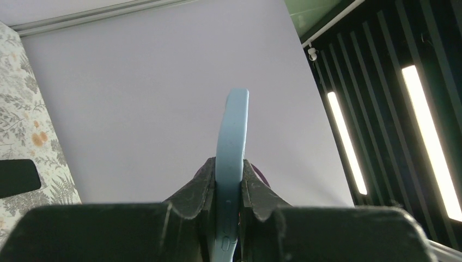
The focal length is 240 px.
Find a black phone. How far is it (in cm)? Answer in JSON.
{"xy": [19, 178], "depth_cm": 50.3}
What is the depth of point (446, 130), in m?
1.604
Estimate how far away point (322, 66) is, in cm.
264.3
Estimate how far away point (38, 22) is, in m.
0.741
